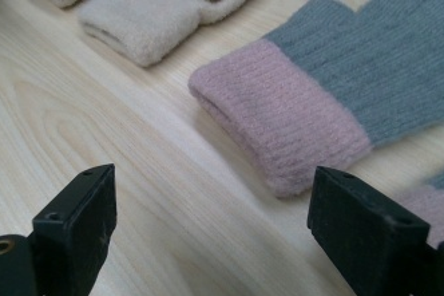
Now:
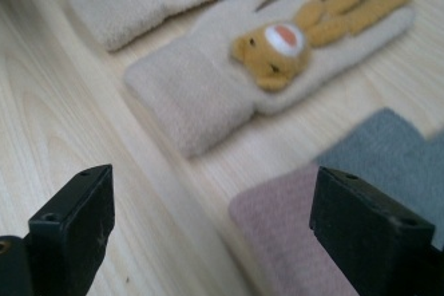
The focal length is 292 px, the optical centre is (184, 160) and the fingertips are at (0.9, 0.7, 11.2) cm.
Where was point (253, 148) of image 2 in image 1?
[207, 52]
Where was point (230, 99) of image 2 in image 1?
[177, 8]
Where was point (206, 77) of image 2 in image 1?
out of view
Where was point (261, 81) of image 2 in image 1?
out of view
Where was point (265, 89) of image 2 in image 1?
out of view
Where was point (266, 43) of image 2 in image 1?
out of view
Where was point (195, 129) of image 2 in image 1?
[148, 34]
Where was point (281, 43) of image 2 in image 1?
out of view
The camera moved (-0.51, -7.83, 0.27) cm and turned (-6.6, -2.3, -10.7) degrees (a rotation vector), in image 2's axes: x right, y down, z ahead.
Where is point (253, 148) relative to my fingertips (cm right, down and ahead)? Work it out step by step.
In image 1: (207, 52)
Lens distortion: small
Corrected for the turn = (207, 52) rotated by (6.6, 2.3, 10.7) degrees = (244, 19)
Disparity in y = 19 − 148 = -129 px
Pixels from centre = 19 − 160 = -141 px
Depth = (focal length × move down − pixels from centre × move ahead) / disparity = (292 × (-7.83) − (-141) × 0.27) / (-129) = (-2286.36 − (-38.07)) / (-129) = -2248.29 / (-129) = 17.4 cm
Right of the camera = (x − centre x) × depth / focal length = (253 − 184) × 17.4 / 292 = 4.1 cm
Down from the camera = (y − centre y) × depth / focal length = (148 − 160) × 17.4 / 292 = -0.7 cm
Offset = (right, down, depth) − fingertips = (4.1, -0.7, 17.4) − (0.9, 0.7, 11.2) = (3.2, -1.4, 6.2) cm
Is that point where the fingertips would close? no
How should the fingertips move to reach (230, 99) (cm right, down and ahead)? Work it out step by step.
In image 1: (177, 8)
Lens distortion: small
Corrected for the turn = (177, 8) rotated by (6.6, 2.3, 10.7) degrees = (222, -35)
Disparity in y = -35 − 99 = -134 px
Pixels from centre = -35 − 160 = -195 px
Depth = (focal length × move down − pixels from centre × move ahead) / disparity = (292 × (-7.83) − (-195) × 0.27) / (-134) = (-2286.36 − (-52.65)) / (-134) = -2233.71 / (-134) = 16.7 cm
Right of the camera = (x − centre x) × depth / focal length = (230 − 184) × 16.7 / 292 = 2.6 cm
Down from the camera = (y − centre y) × depth / focal length = (99 − 160) × 16.7 / 292 = -3.5 cm
Offset = (right, down, depth) − fingertips = (2.6, -3.5, 16.7) − (0.9, 0.7, 11.2) = (1.7, -4.2, 5.5) cm
Is that point where the fingertips would close? no
